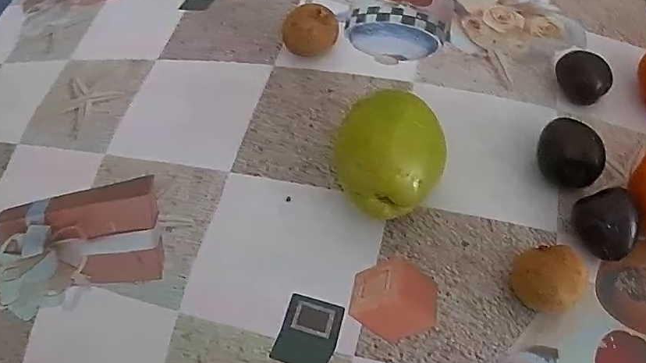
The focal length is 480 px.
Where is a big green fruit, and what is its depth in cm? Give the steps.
Pixel: (392, 141)
Endpoints: (345, 115), (431, 188)
Span in the image = √((431 - 345)² + (188 - 115)²) = 113 px
Real span ≈ 3.9 cm
Depth = focal length × real span / span in the image = 480 × 3.9 / 113 = 16.6 cm
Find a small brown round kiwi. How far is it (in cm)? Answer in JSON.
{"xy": [548, 279], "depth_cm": 14.3}
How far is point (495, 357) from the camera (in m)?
0.15
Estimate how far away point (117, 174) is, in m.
0.20
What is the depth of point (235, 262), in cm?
17.9
